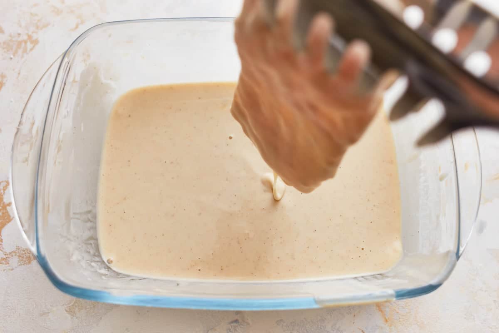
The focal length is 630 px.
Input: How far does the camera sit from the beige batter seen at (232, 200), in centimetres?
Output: 45.6 cm
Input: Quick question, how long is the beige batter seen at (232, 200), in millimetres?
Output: 218 mm
